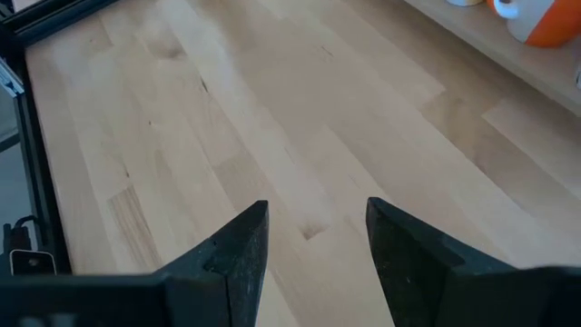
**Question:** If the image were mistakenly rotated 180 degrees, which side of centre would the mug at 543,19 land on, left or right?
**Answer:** left

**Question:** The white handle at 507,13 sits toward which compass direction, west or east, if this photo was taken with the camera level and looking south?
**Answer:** west

